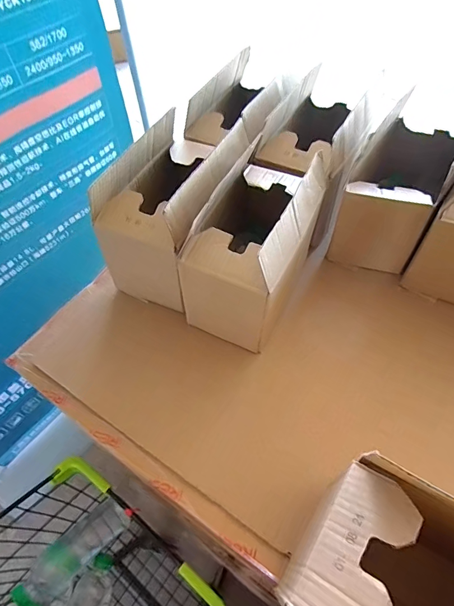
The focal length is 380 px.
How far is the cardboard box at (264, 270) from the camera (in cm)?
57.4
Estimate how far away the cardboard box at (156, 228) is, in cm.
60.3
